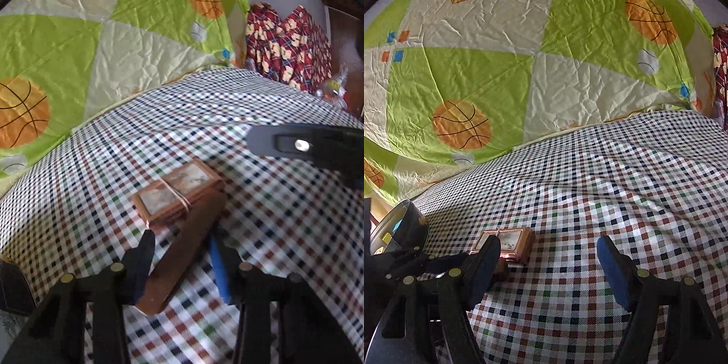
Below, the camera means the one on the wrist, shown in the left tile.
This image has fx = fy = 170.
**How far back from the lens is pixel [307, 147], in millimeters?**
66 millimeters, roughly.

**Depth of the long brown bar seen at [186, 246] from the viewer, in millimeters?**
Roughly 106 millimeters.

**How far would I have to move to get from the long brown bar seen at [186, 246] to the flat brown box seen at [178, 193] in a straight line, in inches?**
Estimated: 1.8 inches.

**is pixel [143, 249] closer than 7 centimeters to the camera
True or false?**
False.

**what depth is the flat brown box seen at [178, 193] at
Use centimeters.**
Close to 13.8 centimeters.

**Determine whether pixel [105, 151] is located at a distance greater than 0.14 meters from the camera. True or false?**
True.

